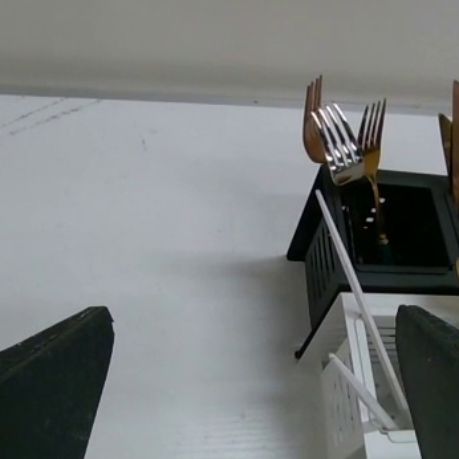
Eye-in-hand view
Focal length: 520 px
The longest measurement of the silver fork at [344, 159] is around 2.2 inches.
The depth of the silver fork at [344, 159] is 14.5 inches.
